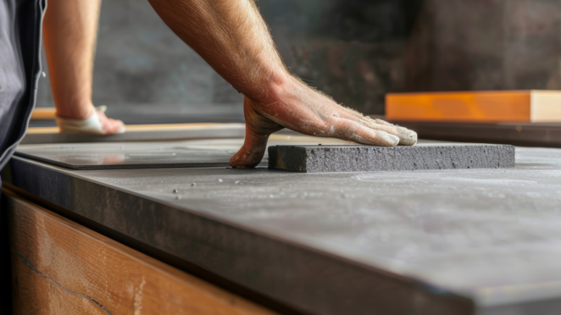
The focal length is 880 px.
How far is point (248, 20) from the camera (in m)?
0.929
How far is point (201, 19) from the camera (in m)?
0.914
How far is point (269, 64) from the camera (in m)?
0.931
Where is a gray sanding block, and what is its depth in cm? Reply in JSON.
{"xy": [389, 157], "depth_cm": 92.8}
